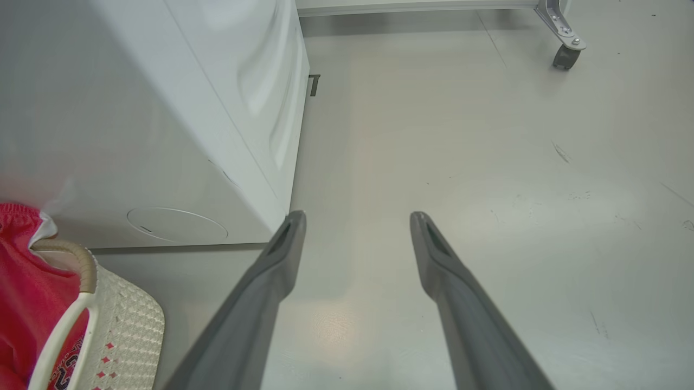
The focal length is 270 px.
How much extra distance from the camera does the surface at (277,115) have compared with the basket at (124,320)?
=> About 104 mm.
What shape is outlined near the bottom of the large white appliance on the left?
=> Oval
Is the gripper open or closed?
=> The gripper is open.
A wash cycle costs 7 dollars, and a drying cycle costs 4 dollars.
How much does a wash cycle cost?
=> A wash cycle costs 7 dollars.
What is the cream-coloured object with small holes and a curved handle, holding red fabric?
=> Basket
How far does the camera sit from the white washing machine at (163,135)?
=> About 186 mm.
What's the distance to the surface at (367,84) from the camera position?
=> About 566 mm.
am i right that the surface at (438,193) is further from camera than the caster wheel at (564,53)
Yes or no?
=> No.
